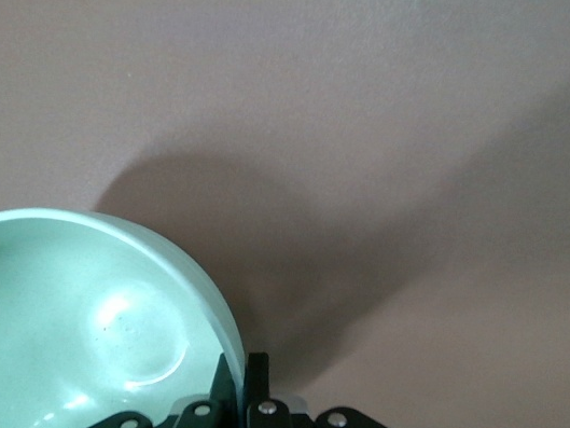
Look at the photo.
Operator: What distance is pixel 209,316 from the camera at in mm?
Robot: Roughly 131 millimetres from the viewpoint.
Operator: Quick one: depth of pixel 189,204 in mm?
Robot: I'd say 197 millimetres.
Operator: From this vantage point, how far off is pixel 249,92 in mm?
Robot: Looks like 182 millimetres.
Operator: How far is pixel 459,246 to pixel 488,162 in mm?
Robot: Looks like 38 millimetres.
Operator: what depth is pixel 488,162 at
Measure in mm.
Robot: Roughly 177 millimetres.
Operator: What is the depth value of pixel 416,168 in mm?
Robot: 181 millimetres or so.
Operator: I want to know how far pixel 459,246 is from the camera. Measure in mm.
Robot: That's 186 millimetres.
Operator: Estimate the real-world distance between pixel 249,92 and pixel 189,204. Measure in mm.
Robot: Somewhere around 59 millimetres.
